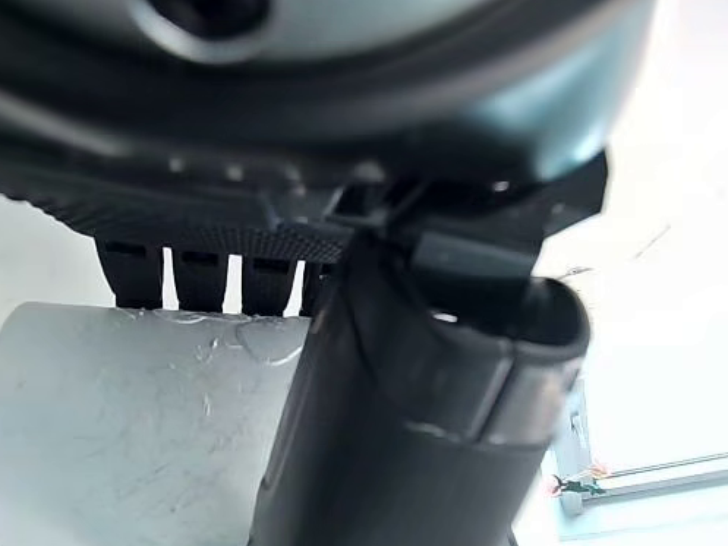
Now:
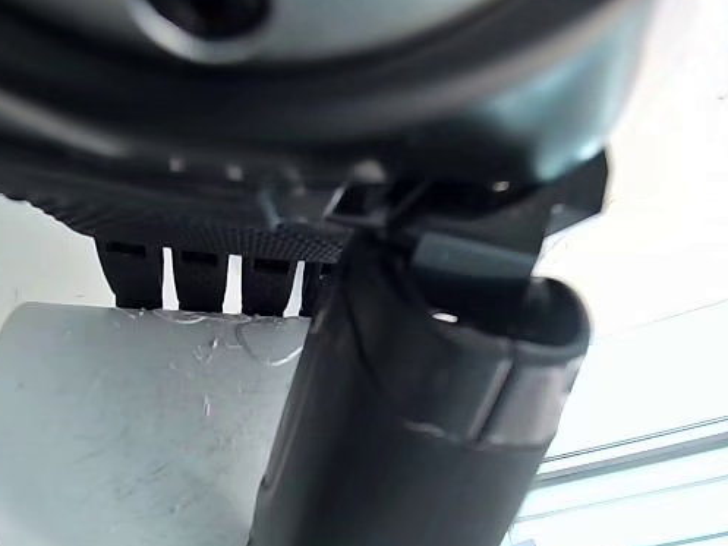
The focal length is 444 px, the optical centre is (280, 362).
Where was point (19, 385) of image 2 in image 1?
moved
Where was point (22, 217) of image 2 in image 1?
hidden
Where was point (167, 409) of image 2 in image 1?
moved
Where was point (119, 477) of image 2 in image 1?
moved
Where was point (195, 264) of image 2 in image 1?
on the gripper
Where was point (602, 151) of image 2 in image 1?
on the gripper
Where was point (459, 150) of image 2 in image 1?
on the gripper
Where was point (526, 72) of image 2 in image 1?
on the gripper
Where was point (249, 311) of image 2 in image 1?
on the gripper
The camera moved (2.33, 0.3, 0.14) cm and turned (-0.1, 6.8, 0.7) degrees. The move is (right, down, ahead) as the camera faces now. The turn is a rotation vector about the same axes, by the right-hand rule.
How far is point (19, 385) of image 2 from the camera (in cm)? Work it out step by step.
Same point in image 1: it moved, so can't triangulate
Depth ≈ 9.7 cm
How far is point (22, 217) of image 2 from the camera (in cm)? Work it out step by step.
Same point in image 1: hidden, so can't triangulate
Depth ≈ 28.9 cm
